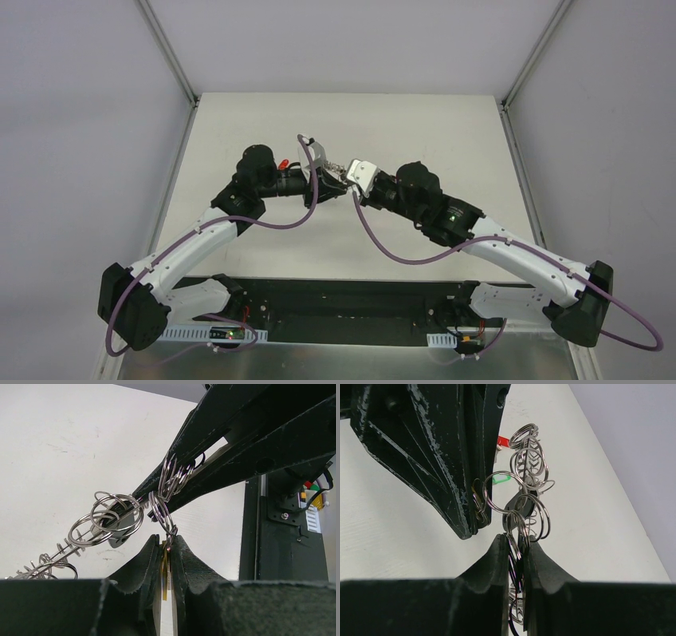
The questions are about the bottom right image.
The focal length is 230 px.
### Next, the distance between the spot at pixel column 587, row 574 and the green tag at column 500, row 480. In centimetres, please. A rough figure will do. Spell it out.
twenty-eight centimetres

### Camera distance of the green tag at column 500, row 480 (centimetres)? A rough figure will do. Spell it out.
forty-seven centimetres

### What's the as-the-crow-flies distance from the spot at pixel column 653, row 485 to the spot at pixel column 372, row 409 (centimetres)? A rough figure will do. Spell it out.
sixty-four centimetres

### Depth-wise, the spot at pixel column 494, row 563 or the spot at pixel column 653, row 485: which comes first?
the spot at pixel column 494, row 563

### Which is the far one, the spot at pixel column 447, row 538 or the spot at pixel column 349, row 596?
the spot at pixel column 447, row 538

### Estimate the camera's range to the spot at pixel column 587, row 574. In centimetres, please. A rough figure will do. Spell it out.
forty-nine centimetres

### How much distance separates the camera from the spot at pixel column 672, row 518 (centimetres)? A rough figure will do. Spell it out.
fifty-six centimetres

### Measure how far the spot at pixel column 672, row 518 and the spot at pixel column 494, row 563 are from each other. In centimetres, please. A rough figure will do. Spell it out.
sixty-three centimetres

